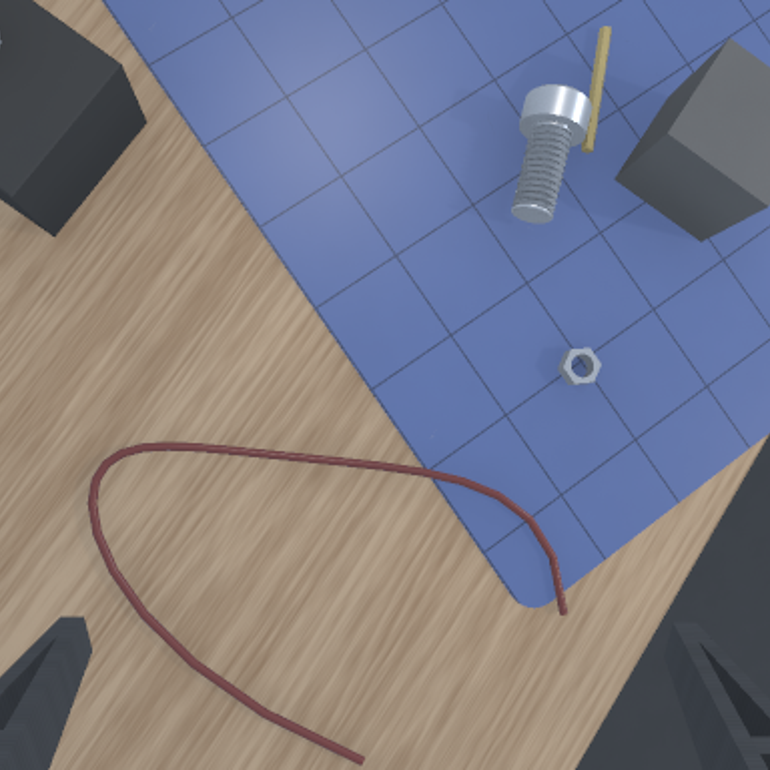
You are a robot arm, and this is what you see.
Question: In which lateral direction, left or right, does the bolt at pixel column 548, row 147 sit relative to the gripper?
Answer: Right.

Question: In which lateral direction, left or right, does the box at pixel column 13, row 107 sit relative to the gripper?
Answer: Left.

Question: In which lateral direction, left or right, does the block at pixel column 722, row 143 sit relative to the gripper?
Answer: Right.

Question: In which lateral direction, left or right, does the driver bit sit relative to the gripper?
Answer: Right.

